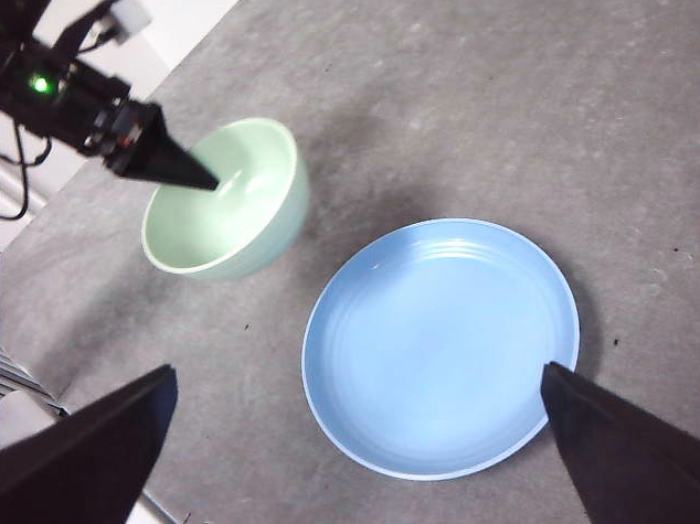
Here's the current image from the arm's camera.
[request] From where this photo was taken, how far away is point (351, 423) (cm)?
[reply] Estimated at 35.1 cm.
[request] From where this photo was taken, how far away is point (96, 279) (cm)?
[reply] Estimated at 59.3 cm.
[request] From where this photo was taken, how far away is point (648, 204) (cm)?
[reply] Estimated at 36.5 cm.
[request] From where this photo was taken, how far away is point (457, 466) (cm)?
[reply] Estimated at 30.3 cm.
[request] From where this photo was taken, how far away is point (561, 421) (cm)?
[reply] Estimated at 11.0 cm.
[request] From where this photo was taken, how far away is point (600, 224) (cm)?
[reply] Estimated at 37.2 cm.
